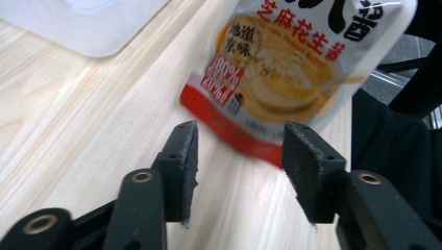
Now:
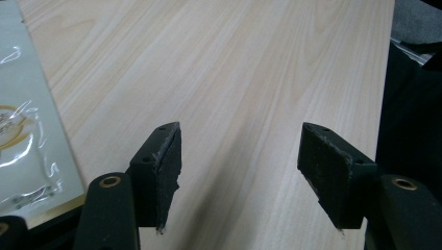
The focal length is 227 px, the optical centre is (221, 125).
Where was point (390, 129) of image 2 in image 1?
hidden
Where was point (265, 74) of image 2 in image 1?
[221, 164]
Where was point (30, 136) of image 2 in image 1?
out of view
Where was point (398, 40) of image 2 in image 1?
hidden
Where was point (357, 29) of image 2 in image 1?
hidden
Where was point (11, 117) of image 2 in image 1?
out of view
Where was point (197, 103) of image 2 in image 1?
hidden
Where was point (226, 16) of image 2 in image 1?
[178, 96]
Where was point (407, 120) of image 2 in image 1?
[380, 173]
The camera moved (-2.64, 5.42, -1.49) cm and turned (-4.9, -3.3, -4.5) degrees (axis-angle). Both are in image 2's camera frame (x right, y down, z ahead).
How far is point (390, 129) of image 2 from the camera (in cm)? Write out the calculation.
Same point in image 1: hidden, so can't triangulate
Estimated depth ≈ 26.1 cm
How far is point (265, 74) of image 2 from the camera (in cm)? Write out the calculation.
Same point in image 1: (221, 164)
Lens distortion: small
Corrected for the turn = (221, 164) rotated by (4.9, 3.3, 4.5) degrees = (232, 145)
Disparity in y = 145 - 74 = 71 px
Pixels from centre = 145 - 125 = 20 px
Depth = (focal length · move down - pixels from centre · move ahead) / disparity = (227 · 5.42 - 20 · (-1.49)) / 71 = (1230.34 - (-29.8)) / 71 = 1260.14 / 71 = 17.7 cm
